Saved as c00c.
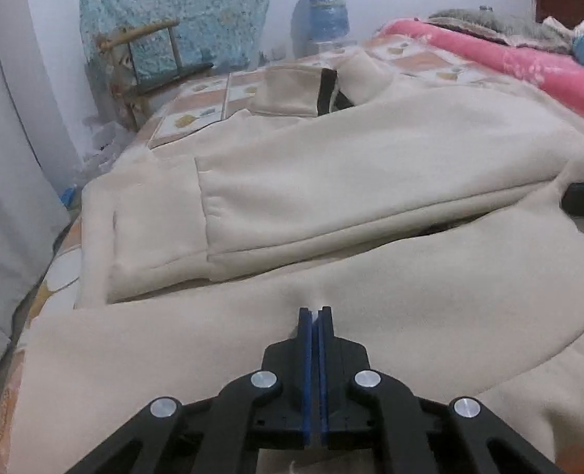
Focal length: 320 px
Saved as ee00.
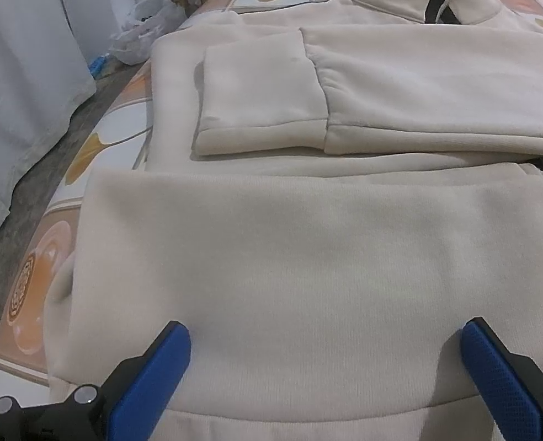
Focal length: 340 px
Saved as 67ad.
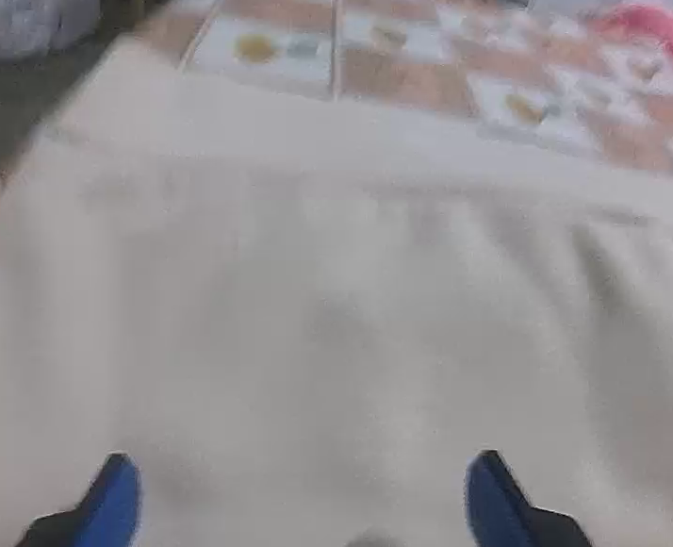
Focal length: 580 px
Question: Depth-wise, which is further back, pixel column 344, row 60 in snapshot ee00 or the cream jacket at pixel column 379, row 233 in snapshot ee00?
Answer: Pixel column 344, row 60 in snapshot ee00

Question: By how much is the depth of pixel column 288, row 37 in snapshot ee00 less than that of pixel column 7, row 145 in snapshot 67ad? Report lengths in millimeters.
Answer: 819mm

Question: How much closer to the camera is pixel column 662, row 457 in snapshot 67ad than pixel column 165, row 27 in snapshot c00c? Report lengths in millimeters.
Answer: 1195mm

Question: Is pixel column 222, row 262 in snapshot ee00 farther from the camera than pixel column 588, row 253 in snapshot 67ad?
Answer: No

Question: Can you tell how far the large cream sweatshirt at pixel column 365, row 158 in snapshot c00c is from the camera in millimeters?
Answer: 215mm

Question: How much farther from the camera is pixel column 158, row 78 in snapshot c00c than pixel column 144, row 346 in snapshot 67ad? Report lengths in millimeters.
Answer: 1254mm

